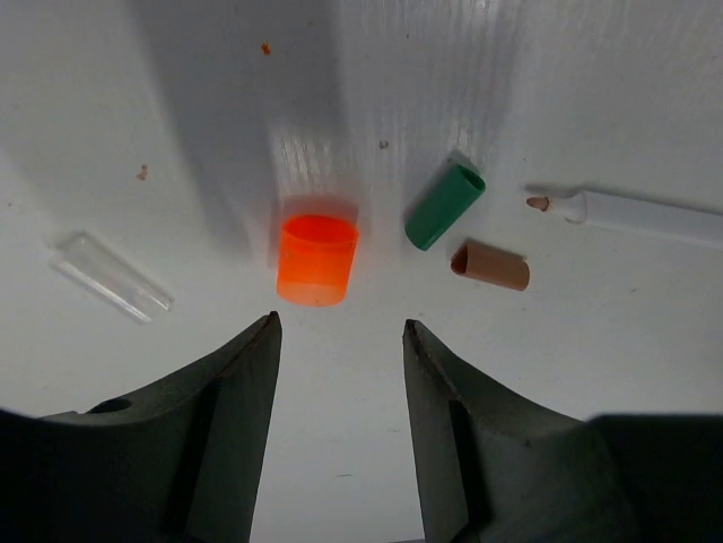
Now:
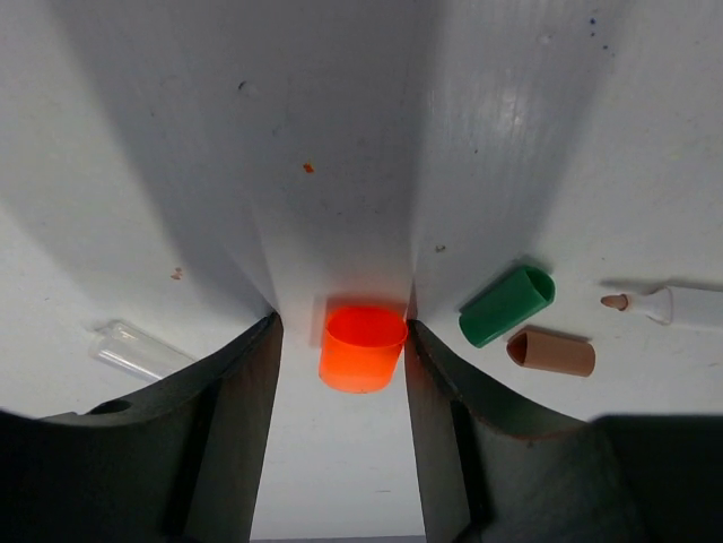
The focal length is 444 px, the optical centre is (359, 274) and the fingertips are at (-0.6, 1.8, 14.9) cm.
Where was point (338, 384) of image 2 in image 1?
[293, 294]
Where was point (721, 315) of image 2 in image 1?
[627, 217]
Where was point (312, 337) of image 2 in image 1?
[270, 252]
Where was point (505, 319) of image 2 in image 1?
[443, 220]
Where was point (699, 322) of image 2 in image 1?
[609, 220]
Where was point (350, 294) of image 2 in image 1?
[305, 197]
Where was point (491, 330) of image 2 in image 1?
[433, 232]
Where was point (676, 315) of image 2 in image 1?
[589, 215]
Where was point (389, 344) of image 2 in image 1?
[342, 242]
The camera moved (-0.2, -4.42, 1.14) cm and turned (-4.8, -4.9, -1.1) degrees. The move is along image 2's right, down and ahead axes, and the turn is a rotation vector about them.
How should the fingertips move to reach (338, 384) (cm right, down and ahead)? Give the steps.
In image 1: (293, 294)
Lens distortion: small
Without the rotation = (293, 294) rotated by (4.8, 4.9, 1.1) degrees = (331, 256)
Parallax in y = 256 − 384 = -128 px
Pixels from centre = 256 − 274 = -18 px
Depth = (focal length × move down − pixels from centre × move ahead) ÷ parallax = (444 × (-4.42) − (-18) × 1.14) ÷ (-128) = (-1962.48 − (-20.52)) ÷ (-128) = -1941.96 ÷ (-128) = 15.2 cm
Right of the camera = (x − centre x) × depth ÷ focal length = (338 − 359) × 15.2 ÷ 444 = -0.7 cm
Down from the camera = (y − centre y) × depth ÷ focal length = (384 − 274) × 15.2 ÷ 444 = 3.8 cm
From the fingertips = (right, down, depth) − fingertips = (-0.7, 3.8, 15.2) − (-0.6, 1.8, 14.9) = (-0.1, 2.0, 0.3) cm
Would the fingertips close on that exact spot? maybe
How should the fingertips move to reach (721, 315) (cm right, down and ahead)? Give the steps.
In image 1: (627, 217)
Lens distortion: small
Without the rotation = (627, 217) rotated by (4.8, 4.9, 1.1) degrees = (688, 180)
Parallax in y = 180 − 315 = -135 px
Pixels from centre = 180 − 274 = -94 px
Depth = (focal length × move down − pixels from centre × move ahead) ÷ parallax = (444 × (-4.42) − (-94) × 1.14) ÷ (-135) = (-1962.48 − (-107.16)) ÷ (-135) = -1855.32 ÷ (-135) = 13.7 cm
Right of the camera = (x − centre x) × depth ÷ focal length = (721 − 359) × 13.7 ÷ 444 = 11.2 cm
Down from the camera = (y − centre y) × depth ÷ focal length = (315 − 274) × 13.7 ÷ 444 = 1.3 cm
From the fingertips = (right, down, depth) − fingertips = (11.2, 1.3, 13.7) − (-0.6, 1.8, 14.9) = (11.8, -0.5, -1.2) cm
Would the fingertips close on that exact spot? no
